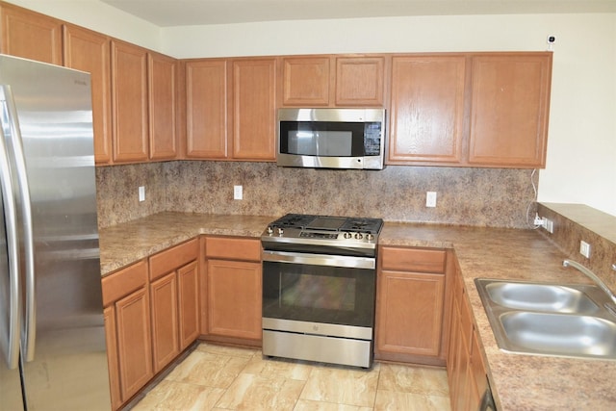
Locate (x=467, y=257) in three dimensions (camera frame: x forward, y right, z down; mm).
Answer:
(2566, 864, 282)

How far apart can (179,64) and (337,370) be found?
2.44 m

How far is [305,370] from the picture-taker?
10.3 feet

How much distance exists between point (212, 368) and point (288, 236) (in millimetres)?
1008

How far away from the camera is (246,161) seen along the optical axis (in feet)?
11.5

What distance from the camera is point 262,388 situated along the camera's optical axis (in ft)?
9.47

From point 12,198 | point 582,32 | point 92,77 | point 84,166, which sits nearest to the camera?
point 12,198

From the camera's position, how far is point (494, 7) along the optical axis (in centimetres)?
310

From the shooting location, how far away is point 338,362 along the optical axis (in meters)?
3.12

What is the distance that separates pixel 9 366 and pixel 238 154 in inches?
83.9

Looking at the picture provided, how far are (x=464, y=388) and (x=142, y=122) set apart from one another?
2431 mm

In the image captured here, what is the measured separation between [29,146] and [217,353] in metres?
2.11

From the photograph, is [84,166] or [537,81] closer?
[84,166]

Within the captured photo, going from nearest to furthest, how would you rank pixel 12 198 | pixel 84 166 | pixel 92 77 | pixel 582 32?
pixel 12 198 < pixel 84 166 < pixel 92 77 < pixel 582 32

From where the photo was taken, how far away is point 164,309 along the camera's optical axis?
2910mm

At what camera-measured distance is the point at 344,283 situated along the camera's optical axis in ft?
10.0

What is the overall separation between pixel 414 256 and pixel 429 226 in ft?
1.68

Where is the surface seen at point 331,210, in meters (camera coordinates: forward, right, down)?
(3.70, 0.18, 0.04)

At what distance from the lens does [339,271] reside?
3.05 metres

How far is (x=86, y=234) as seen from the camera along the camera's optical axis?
1.97 m

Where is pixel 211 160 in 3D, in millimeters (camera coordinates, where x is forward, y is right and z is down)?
(3613, -739, -346)

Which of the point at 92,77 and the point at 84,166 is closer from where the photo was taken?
the point at 84,166

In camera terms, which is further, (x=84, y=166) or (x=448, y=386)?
(x=448, y=386)
